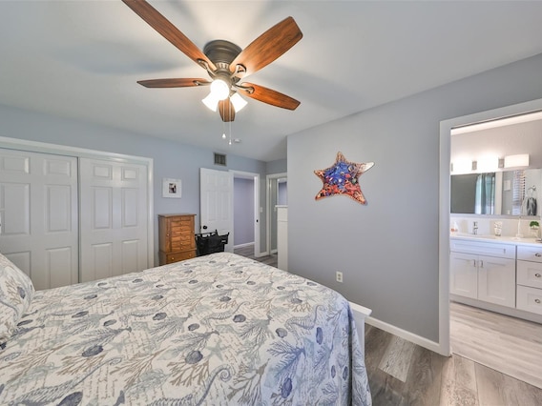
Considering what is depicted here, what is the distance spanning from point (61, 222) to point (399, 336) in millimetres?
3902

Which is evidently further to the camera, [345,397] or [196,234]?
[196,234]

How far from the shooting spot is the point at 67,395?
59 centimetres

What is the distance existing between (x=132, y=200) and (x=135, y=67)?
193cm

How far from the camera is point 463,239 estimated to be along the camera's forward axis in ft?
8.21

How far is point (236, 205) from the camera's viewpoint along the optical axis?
18.2ft

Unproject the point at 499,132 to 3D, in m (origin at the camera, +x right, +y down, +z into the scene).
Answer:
(2.99, -0.92, 2.60)

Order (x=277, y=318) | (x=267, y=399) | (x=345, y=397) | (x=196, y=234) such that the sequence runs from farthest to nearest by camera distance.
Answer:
(x=196, y=234) > (x=345, y=397) > (x=277, y=318) > (x=267, y=399)

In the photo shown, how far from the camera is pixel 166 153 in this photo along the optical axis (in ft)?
10.4

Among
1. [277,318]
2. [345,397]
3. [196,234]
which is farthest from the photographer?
[196,234]

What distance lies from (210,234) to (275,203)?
1876mm

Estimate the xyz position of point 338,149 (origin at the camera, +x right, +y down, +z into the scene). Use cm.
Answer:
(82, -65, 242)

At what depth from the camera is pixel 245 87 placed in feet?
4.50

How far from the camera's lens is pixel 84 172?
253 centimetres

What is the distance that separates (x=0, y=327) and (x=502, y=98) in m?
3.12

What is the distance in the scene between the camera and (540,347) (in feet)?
5.74

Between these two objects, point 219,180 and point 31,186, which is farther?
point 219,180

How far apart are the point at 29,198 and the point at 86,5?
7.49 feet

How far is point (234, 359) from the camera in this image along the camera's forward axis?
75 centimetres

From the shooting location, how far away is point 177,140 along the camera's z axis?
3.20 meters

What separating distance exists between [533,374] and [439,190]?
152cm

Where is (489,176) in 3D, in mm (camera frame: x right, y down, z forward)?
(2932, -354, 2672)

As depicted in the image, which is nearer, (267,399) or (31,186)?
(267,399)
